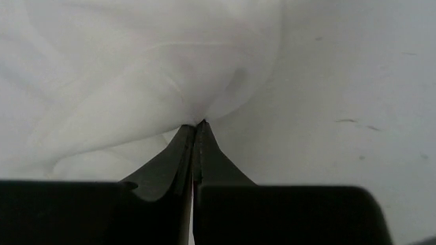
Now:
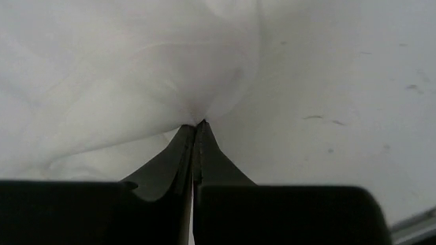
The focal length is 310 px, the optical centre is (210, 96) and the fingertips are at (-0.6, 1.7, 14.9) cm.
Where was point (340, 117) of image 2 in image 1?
[375, 122]
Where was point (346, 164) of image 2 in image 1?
[378, 172]
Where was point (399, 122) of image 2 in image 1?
out of view
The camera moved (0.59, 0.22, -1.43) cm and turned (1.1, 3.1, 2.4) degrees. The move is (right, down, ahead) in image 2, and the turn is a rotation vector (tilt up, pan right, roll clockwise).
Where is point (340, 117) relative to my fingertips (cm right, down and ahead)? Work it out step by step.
Match in image 1: (375, 122)
Lens distortion: small, but the parallax is too slight for a reliable depth
Depth by eye ≈ 25.6 cm
Right of the camera = (x − centre x) × depth ÷ focal length = (340 − 210) × 25.6 ÷ 310 = 10.7 cm
Down from the camera = (y − centre y) × depth ÷ focal length = (117 − 96) × 25.6 ÷ 310 = 1.7 cm
Offset = (right, down, depth) − fingertips = (10.7, 1.7, 25.6) − (-0.6, 1.7, 14.9) = (11.3, 0.0, 10.7) cm
Between the fingers? no
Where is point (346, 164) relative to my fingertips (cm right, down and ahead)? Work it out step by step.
Match in image 1: (378, 172)
Lens distortion: small
With the camera's turn undone = (378, 172) rotated by (-1.1, -3.1, -2.4) degrees = (361, 170)
Shift in x = 361 − 346 = 15 px
Pixels from centre = 361 − 210 = 151 px
Depth = (focal length × move right − pixels from centre × move ahead) ÷ shift = (310 × 0.59 − 151 × (-1.43)) ÷ 15 = (182.9 − (-215.93)) ÷ 15 = 398.83 ÷ 15 = 26.6 cm
Right of the camera = (x − centre x) × depth ÷ focal length = (346 − 210) × 26.6 ÷ 310 = 11.7 cm
Down from the camera = (y − centre y) × depth ÷ focal length = (164 − 96) × 26.6 ÷ 310 = 5.8 cm
Offset = (right, down, depth) − fingertips = (11.7, 5.8, 26.6) − (-0.6, 1.7, 14.9) = (12.3, 4.1, 11.7) cm
Between the fingers? no
